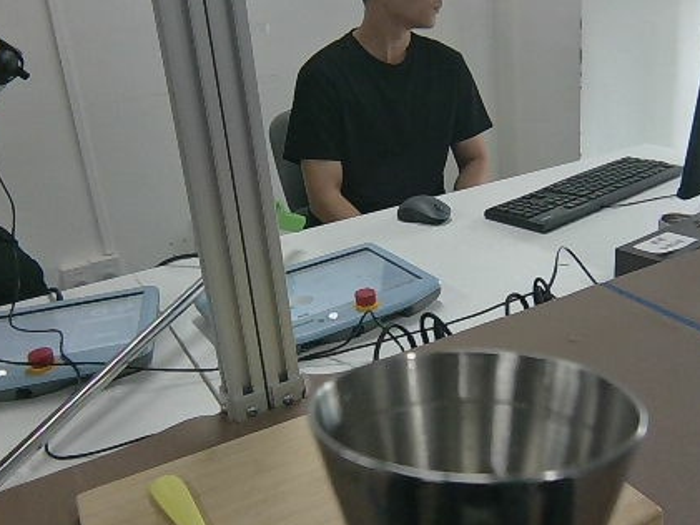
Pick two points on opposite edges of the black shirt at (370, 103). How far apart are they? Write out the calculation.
True size ≈ 40.2 cm
Endpoints: (309, 60), (446, 157)
Size in the image = √((446 − 309)² + (157 − 60)²) = 168 px
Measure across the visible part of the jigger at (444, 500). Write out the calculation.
True size ≈ 8.1 cm
Endpoints: (338, 500), (616, 500)
Size in the image = 616 − 338 = 278 px
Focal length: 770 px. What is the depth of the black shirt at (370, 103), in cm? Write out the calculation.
Distance = focal length × true size / size in the image = 770 × 40.2 / 168 = 184.3 cm
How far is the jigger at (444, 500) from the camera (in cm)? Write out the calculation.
Distance = focal length × true size / size in the image = 770 × 8.1 / 278 = 22.4 cm
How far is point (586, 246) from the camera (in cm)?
124.1
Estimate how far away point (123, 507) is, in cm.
53.3
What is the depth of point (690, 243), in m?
1.045
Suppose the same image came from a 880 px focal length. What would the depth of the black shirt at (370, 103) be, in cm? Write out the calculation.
Distance = focal length × true size / size in the image = 880 × 40.2 / 168 = 210.6 cm
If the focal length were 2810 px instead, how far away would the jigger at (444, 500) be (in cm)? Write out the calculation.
Distance = focal length × true size / size in the image = 2810 × 8.1 / 278 = 81.9 cm
